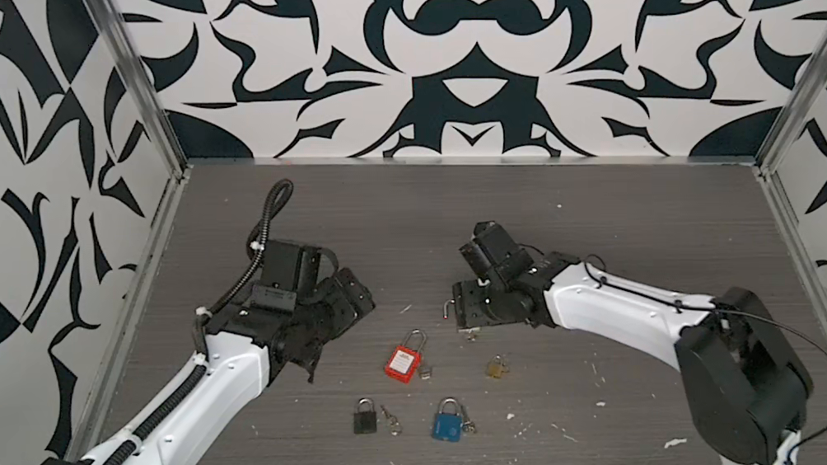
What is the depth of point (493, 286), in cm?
82.2
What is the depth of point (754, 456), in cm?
52.6
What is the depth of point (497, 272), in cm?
75.6
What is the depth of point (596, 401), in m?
0.932
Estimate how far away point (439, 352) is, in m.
0.978
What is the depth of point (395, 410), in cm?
92.6
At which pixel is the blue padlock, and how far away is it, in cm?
(448, 423), 90.5 cm
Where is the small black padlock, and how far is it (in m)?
(364, 419), 0.901 m
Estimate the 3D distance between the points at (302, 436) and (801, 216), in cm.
99.6
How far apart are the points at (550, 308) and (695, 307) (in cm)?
16.8
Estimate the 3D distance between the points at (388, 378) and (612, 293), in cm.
44.1
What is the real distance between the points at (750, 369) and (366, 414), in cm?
54.3
